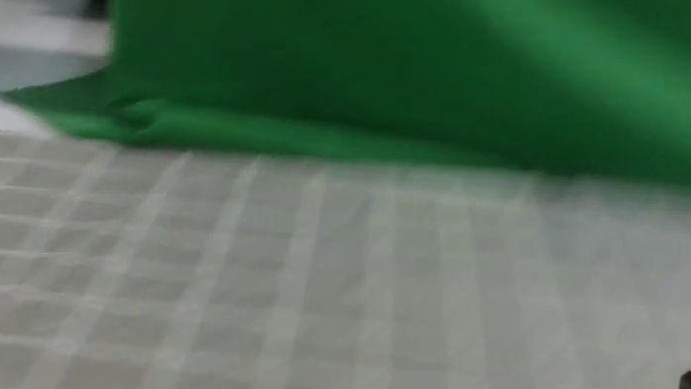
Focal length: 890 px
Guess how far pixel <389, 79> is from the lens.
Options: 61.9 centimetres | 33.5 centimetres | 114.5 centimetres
61.9 centimetres

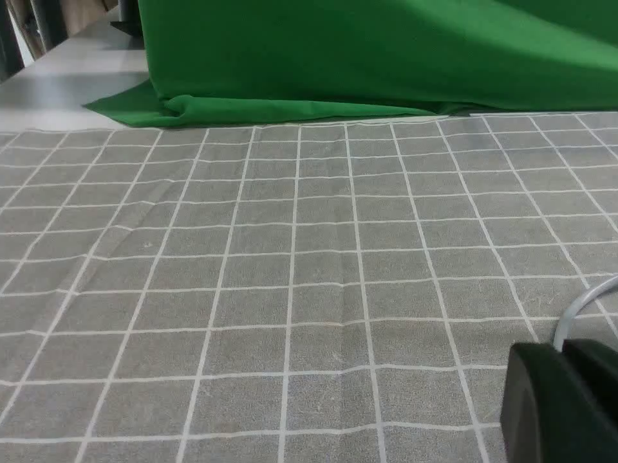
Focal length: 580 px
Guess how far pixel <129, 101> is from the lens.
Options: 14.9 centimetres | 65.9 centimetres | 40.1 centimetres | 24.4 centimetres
65.9 centimetres

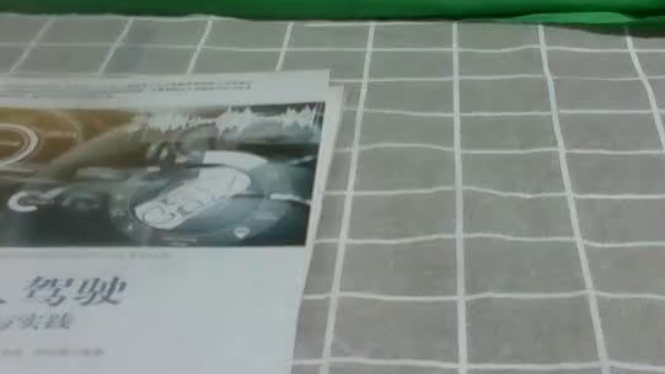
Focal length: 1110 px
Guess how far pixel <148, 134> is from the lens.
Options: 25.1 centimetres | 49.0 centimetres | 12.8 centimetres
49.0 centimetres

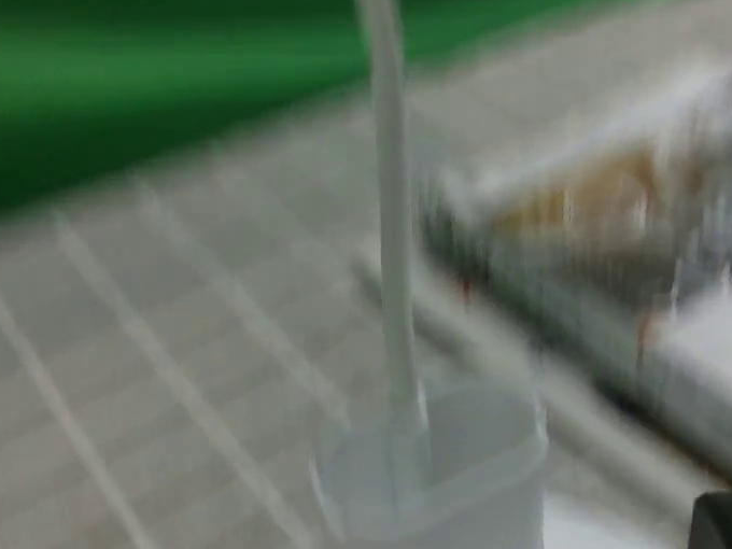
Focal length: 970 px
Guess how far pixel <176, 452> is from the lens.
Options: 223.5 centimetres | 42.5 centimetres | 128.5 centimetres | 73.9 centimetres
42.5 centimetres

